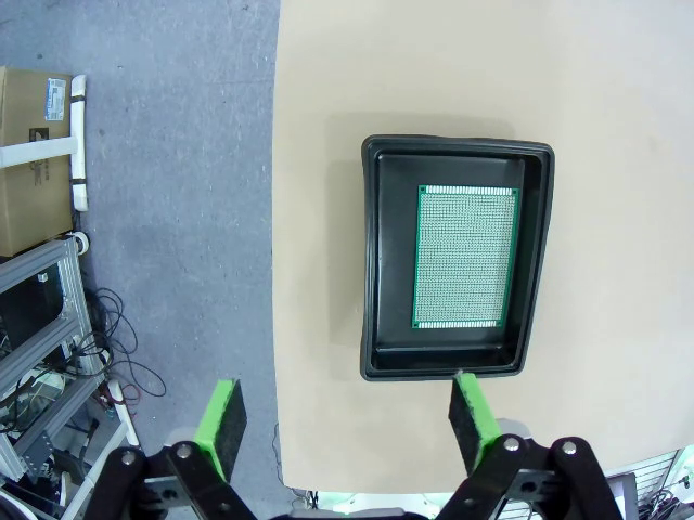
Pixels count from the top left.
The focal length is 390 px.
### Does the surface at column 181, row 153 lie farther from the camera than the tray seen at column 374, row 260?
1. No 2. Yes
2

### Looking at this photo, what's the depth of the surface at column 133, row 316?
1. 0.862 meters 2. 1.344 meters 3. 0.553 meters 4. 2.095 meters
2

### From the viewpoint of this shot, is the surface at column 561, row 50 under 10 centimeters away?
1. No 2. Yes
1

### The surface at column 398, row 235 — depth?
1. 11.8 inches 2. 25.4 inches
1

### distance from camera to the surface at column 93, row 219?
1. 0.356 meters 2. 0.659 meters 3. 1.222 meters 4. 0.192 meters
3

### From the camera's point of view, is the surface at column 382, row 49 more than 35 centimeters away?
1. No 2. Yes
1

